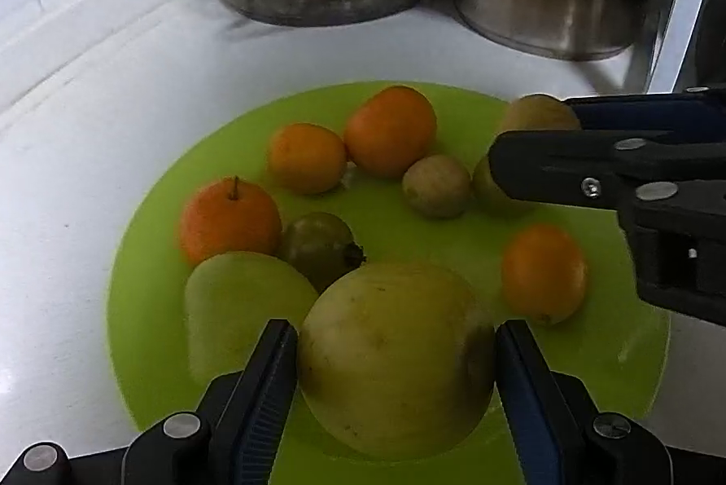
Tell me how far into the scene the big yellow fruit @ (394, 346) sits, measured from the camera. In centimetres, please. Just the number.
9.8

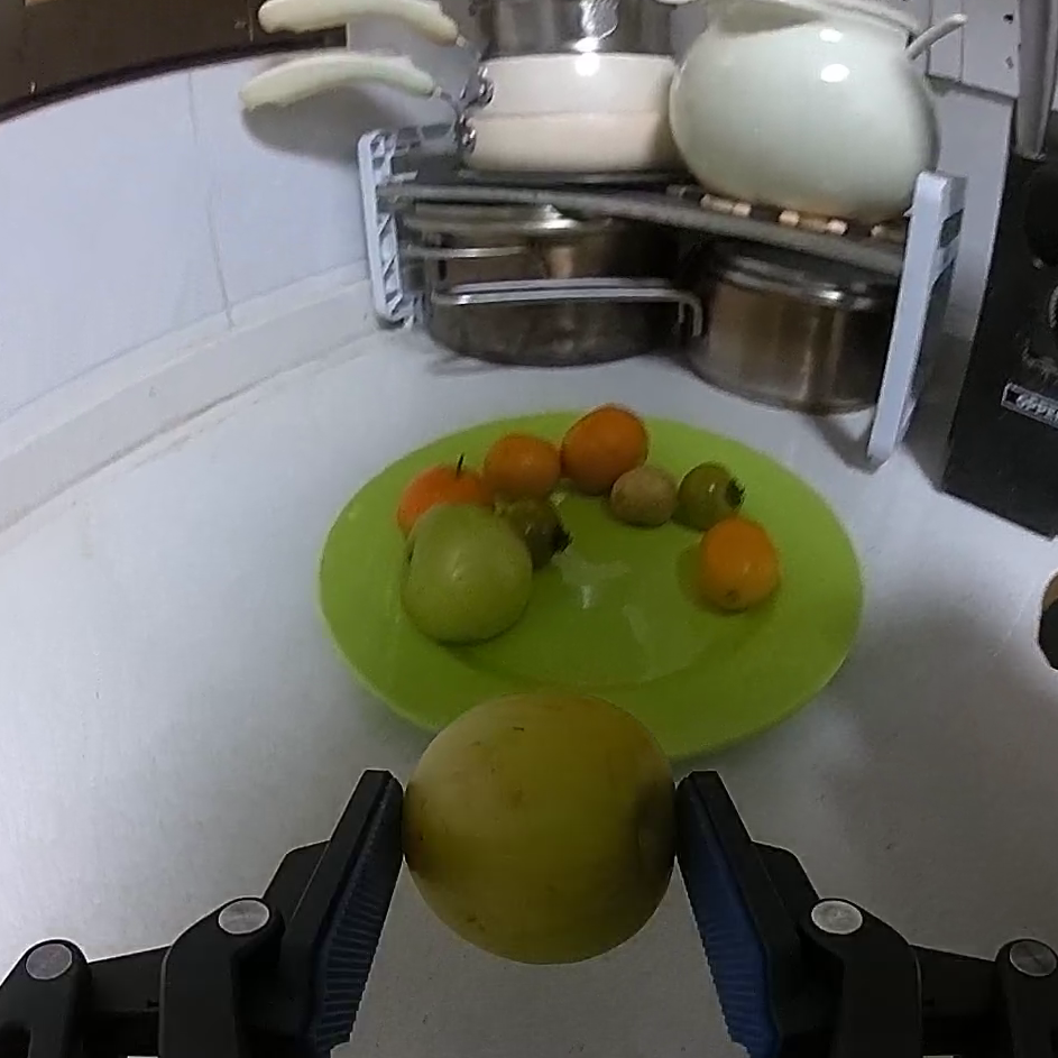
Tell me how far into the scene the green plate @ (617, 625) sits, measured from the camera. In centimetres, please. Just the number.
26.2

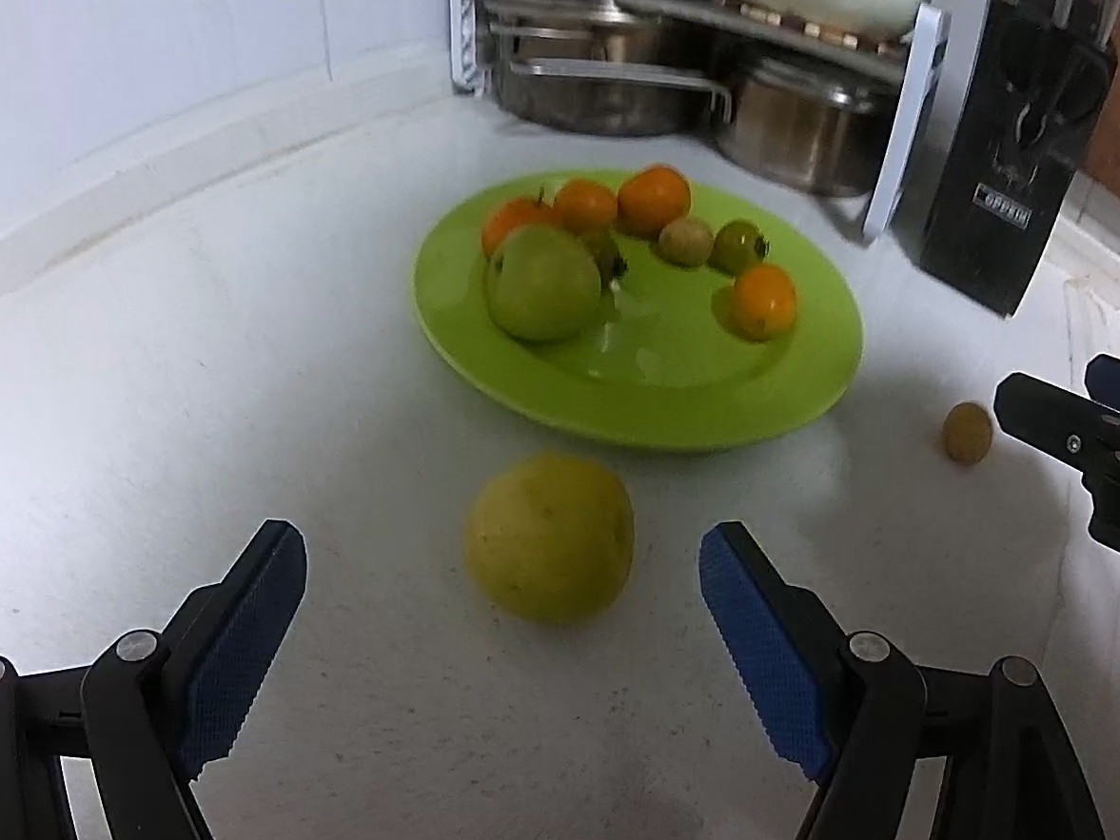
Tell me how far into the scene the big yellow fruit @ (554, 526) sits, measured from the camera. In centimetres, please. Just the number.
14.7

